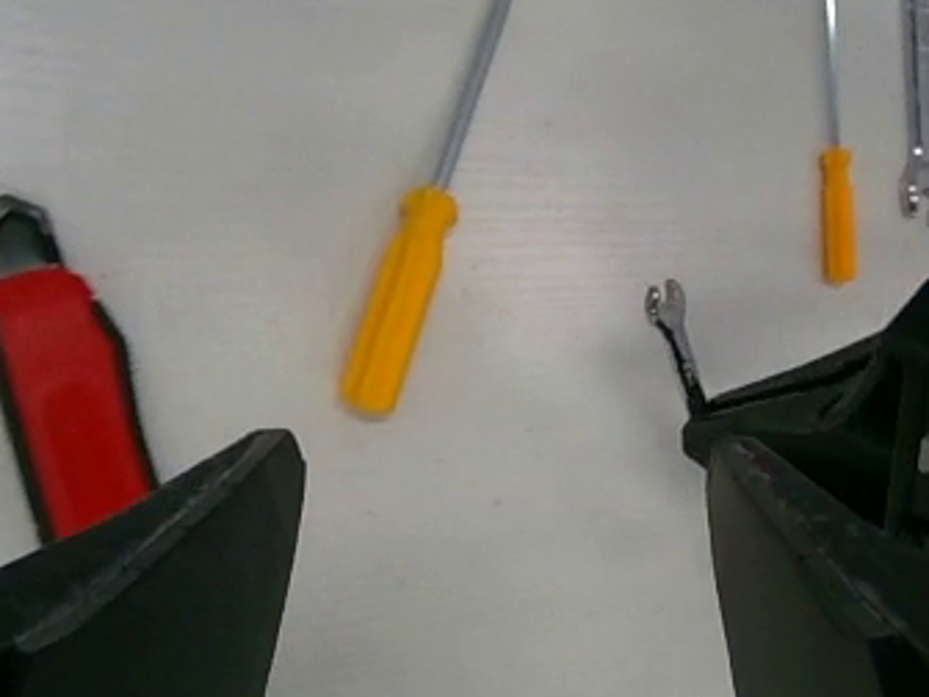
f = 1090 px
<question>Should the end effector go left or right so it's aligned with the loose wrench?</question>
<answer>Right</answer>
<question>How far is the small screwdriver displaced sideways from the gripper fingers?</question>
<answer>Right: 11.4 cm</answer>
